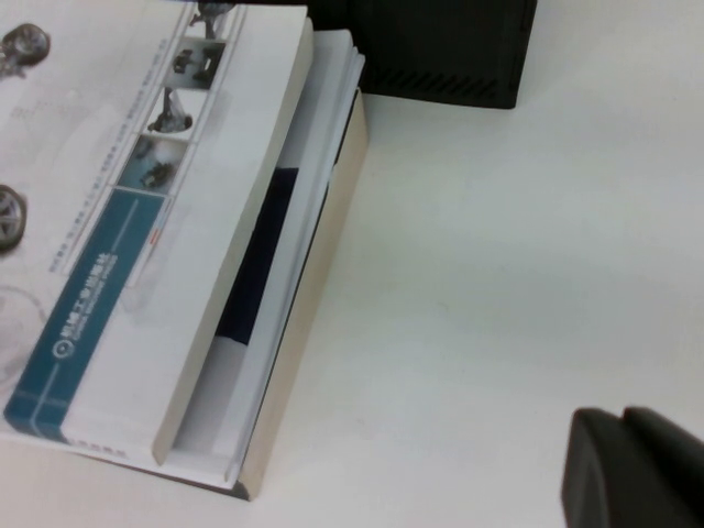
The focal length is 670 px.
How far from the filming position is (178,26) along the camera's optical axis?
0.291m

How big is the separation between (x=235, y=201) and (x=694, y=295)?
0.208 meters

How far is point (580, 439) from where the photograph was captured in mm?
111

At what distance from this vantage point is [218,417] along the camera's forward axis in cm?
24.7

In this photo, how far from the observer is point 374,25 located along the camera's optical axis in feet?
1.064

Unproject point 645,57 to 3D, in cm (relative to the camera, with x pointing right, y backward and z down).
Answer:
(16.0, -36.5, -12.0)

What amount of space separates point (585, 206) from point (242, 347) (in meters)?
0.182

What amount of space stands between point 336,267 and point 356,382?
0.058 meters

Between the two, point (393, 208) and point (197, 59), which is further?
point (393, 208)

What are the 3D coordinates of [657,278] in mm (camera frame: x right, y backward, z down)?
(141, -308, 0)

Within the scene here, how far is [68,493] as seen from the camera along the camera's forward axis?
0.938 ft

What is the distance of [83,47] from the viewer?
293 mm

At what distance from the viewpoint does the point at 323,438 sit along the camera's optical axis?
28.8 centimetres

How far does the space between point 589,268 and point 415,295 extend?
0.082m

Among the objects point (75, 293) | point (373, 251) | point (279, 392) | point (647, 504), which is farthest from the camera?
point (373, 251)

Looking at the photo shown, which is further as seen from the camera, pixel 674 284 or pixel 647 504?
pixel 674 284

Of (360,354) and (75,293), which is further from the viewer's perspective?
(360,354)

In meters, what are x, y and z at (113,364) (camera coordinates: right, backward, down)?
(-0.080, -0.228, 0.029)

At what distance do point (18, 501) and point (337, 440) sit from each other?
0.452ft

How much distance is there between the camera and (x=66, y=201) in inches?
10.16

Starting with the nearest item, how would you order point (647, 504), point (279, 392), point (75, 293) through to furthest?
1. point (647, 504)
2. point (75, 293)
3. point (279, 392)

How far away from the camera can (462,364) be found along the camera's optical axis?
29.8 cm

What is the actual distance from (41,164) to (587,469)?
23.9cm
